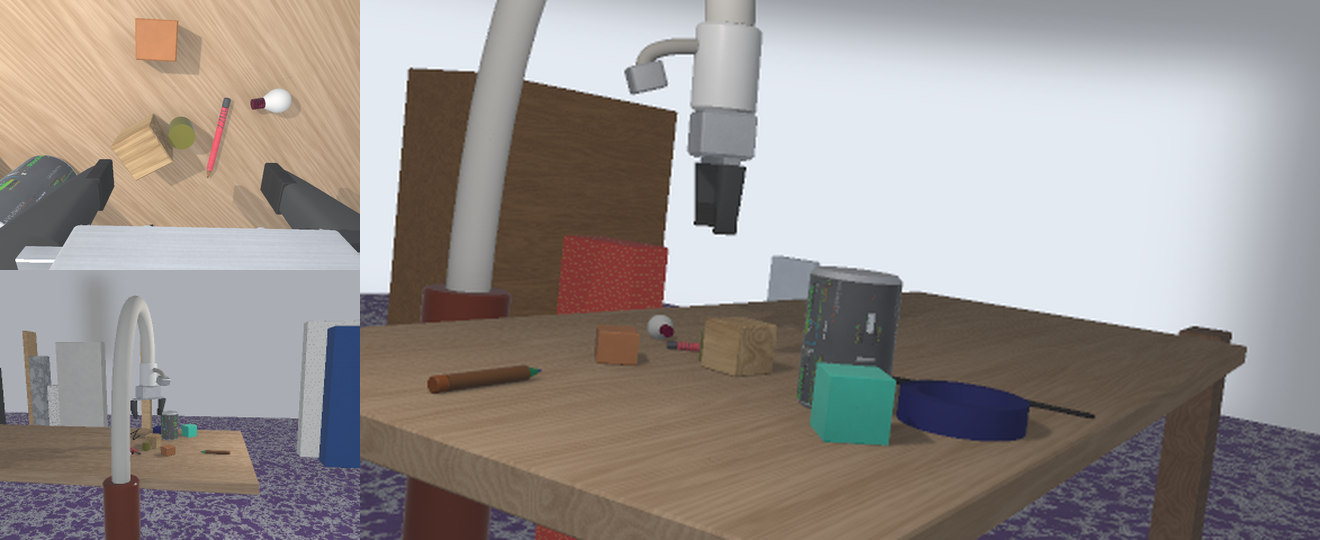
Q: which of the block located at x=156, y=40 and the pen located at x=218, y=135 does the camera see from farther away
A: The pen
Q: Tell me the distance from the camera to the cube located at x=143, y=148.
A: ~210 mm
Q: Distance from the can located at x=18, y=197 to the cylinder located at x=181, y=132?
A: ~162 mm
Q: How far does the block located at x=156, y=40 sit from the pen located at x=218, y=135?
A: ~122 mm
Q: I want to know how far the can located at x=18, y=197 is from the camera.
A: ~189 mm
